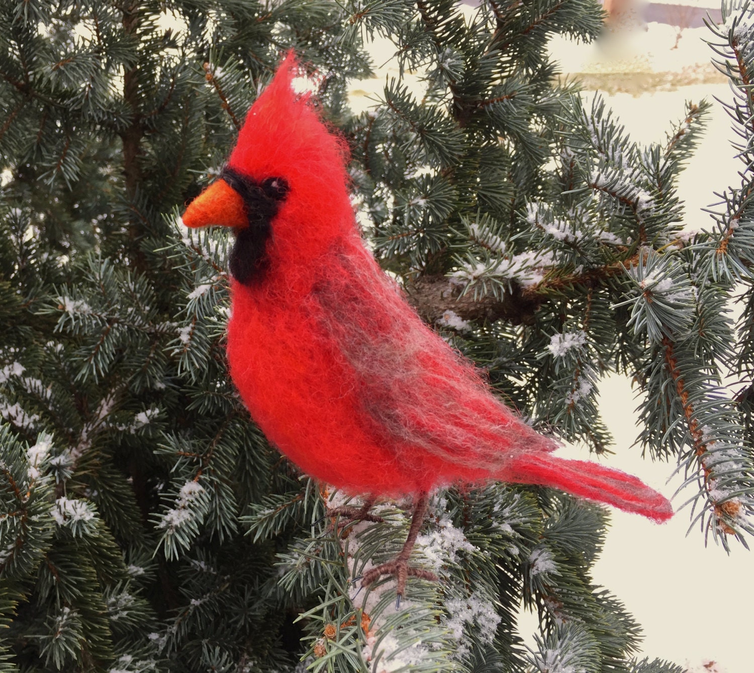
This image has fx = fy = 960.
<question>Give me the direct distance from the felted cardinal bird seen at (357, 340) to the spot at (366, 440). Measure in cm. Round it. Number only.</question>
<answer>3</answer>
<question>How far does the camera sit from the spot at (299, 132), in cm? Round it. Number only.</question>
<answer>33</answer>
<question>What's the distance from my viewpoint to the felted cardinal bird seen at (357, 340), in cm? Round it. Number only.</question>
<answer>32</answer>
<question>Compute the depth of the spot at (14, 126) in camera coordinates. Measure in cm. Round it. Number only.</question>
<answer>43</answer>
<question>What's the depth of the spot at (366, 440) in this frame, in cm? Round it. Number only.</question>
<answer>32</answer>
